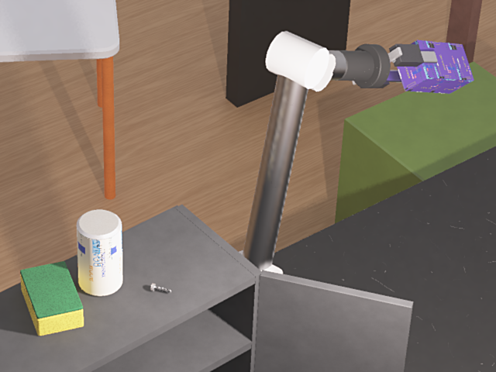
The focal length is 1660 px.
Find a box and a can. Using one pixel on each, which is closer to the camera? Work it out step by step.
Box: at (439, 73), depth ≈ 301.0 cm
Can: at (99, 253), depth ≈ 244.8 cm
Comparison: 244.8 < 301.0
Closer to the camera: can
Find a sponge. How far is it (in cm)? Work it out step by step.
Pixel: (51, 298)
Edges: (27, 306), (75, 290)
Size in pixels = √((75 - 27)² + (306 - 290)²) = 51 px
Physical size ≈ 7.6 cm
Distance = focal length × physical size / size in pixels = 1660 × 7.6 / 51 = 247.4 cm
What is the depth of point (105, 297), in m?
2.507
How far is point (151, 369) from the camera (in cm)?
259.2
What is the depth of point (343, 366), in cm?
263.4
